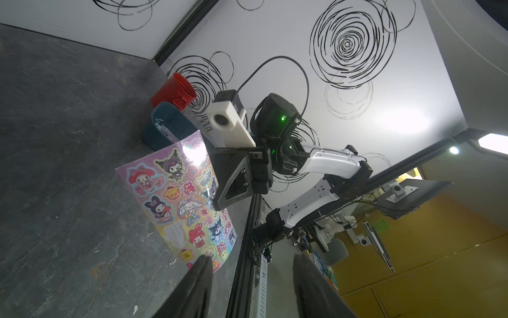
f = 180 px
Checking alignment with the sticker sheet located at column 170, row 180: does the arm go left or right? -> Left, judging by the image.
How much more forward travel do the fingers need to be level with the sticker sheet located at column 170, row 180? -> 0.092m forward.
